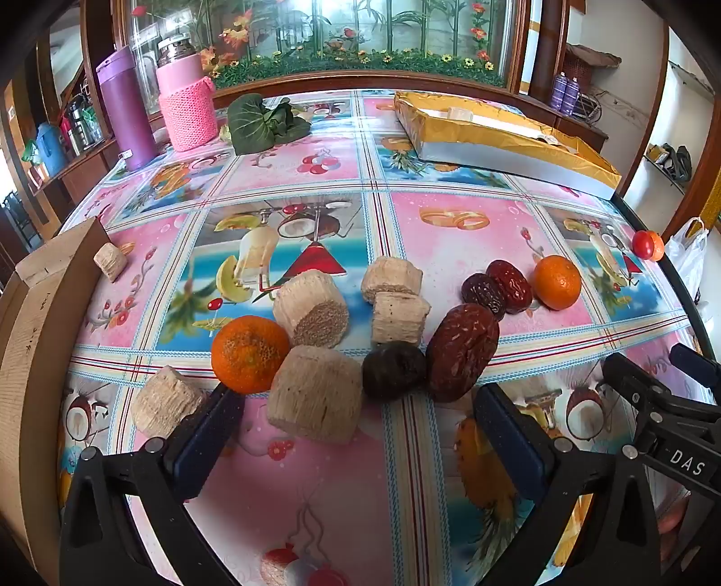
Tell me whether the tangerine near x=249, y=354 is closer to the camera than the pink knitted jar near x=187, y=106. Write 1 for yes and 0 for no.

1

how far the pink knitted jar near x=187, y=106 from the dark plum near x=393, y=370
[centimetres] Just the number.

41.0

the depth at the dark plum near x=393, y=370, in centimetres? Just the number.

9.7

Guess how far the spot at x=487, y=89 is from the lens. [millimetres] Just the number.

860

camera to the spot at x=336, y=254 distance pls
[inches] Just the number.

6.4

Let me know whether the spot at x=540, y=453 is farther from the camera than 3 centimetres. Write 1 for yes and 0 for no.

1

